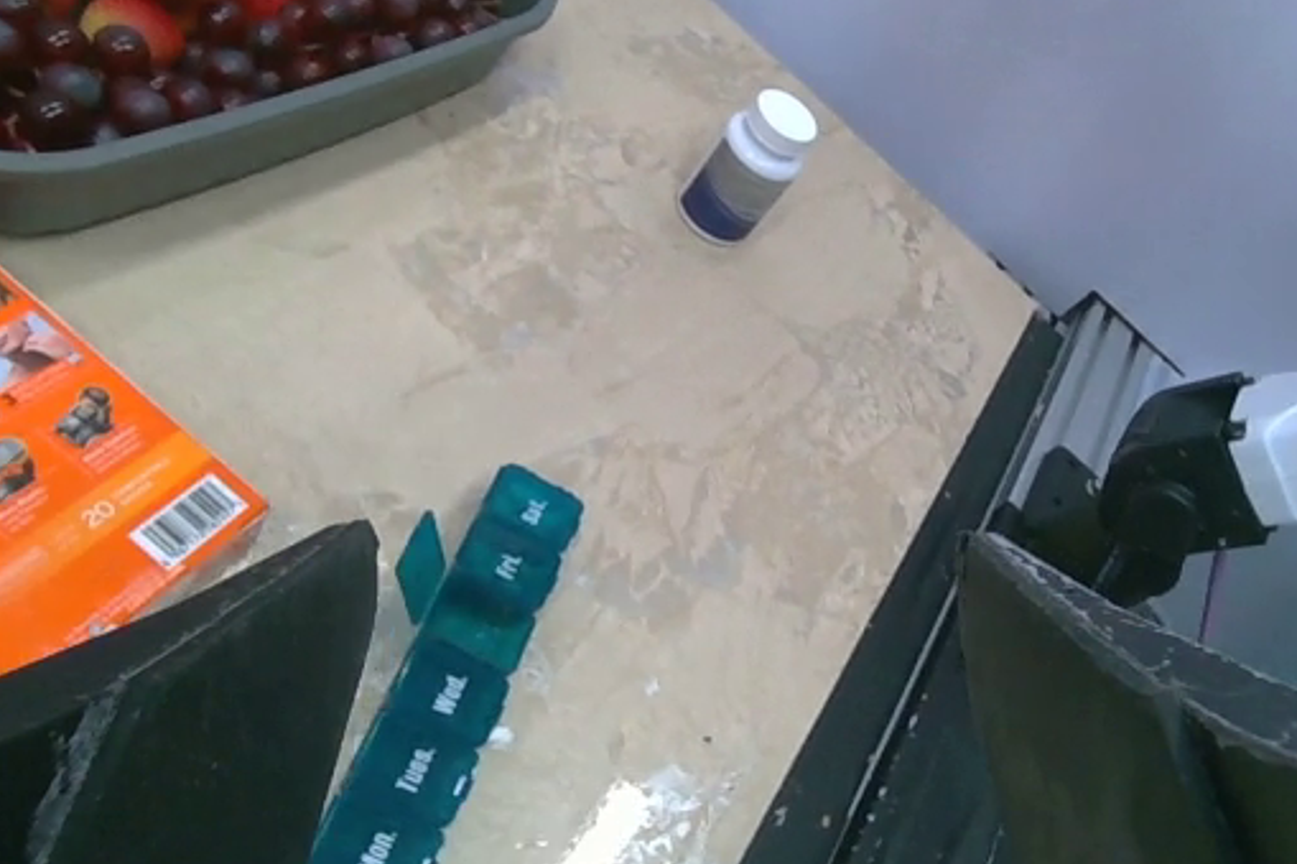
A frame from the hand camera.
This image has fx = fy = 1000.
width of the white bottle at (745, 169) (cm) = 4.7
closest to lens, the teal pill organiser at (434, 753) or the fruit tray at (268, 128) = teal pill organiser
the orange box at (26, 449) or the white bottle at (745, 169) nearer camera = orange box
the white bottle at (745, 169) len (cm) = 9.5
